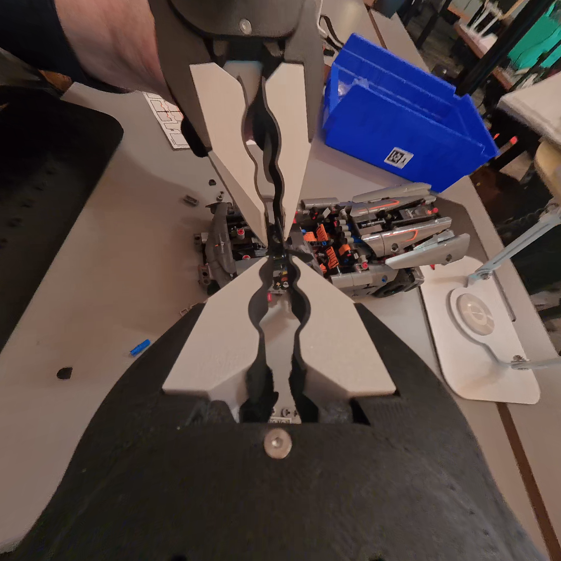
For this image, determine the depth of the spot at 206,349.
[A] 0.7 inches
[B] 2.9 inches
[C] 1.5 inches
[B]
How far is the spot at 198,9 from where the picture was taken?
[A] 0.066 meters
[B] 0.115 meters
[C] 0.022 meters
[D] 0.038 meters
[B]
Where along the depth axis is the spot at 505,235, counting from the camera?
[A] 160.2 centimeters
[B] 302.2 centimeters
[A]
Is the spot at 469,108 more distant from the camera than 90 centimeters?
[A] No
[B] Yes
[A]
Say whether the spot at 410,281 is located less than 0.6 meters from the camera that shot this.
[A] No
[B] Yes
[B]
